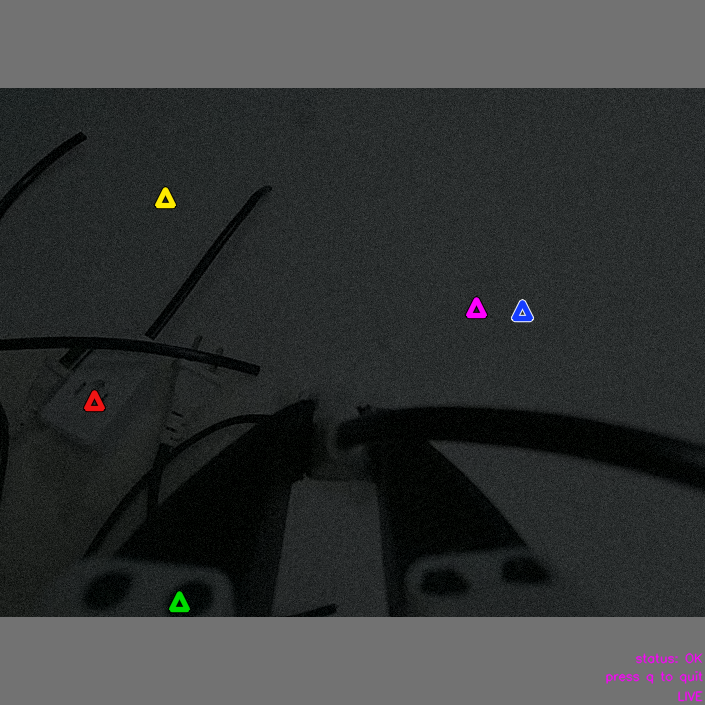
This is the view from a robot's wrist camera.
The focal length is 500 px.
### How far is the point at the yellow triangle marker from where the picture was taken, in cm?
approximately 29.6 cm

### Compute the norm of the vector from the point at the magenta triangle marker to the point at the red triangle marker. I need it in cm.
approximately 18.8 cm

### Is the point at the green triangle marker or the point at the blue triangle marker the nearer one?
the point at the green triangle marker

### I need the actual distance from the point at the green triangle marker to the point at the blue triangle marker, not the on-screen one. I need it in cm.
approximately 23.1 cm

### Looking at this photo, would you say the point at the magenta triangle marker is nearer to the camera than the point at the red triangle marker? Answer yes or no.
no

